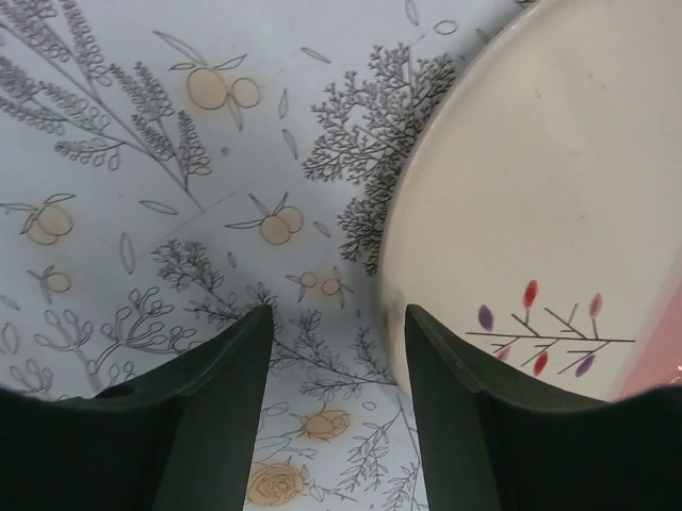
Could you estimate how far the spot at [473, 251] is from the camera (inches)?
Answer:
6.2 in
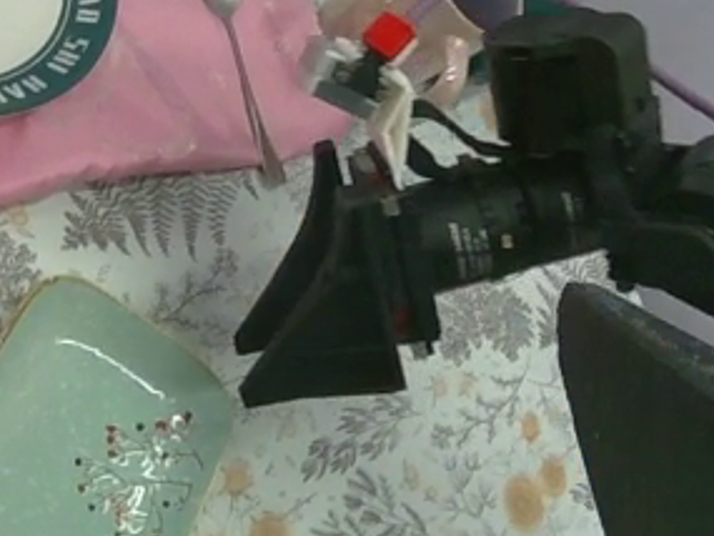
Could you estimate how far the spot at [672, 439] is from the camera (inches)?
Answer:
4.4 in
